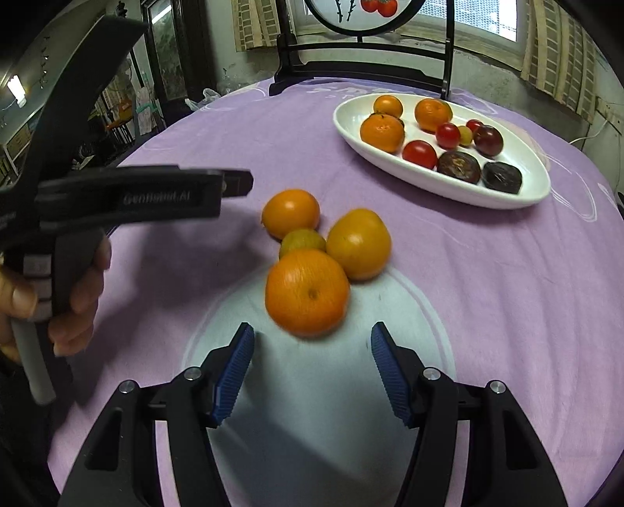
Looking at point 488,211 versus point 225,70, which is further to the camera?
point 225,70

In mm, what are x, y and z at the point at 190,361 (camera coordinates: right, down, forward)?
(-74, 57, 122)

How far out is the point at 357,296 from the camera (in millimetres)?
137

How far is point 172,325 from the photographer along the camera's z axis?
137mm

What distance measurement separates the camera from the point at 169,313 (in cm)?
14.2

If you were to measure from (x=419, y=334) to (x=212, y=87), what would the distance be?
1.698 metres

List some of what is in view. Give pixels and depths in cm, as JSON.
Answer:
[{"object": "small yellow-green fruit", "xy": [302, 241], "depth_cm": 13.4}]

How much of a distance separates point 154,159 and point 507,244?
45.2cm

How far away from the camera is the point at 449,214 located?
0.166m

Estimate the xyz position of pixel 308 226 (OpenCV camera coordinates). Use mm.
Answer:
(-3, -25, 150)

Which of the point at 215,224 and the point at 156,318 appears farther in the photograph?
the point at 215,224

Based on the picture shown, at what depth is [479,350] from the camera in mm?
107

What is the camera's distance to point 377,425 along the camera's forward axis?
0.096 m

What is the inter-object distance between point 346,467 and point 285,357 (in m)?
0.068

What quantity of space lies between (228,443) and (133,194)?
4.88 inches

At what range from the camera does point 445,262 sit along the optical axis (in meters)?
0.142

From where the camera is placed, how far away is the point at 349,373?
11.3 cm

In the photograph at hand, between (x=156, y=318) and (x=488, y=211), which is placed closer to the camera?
(x=156, y=318)
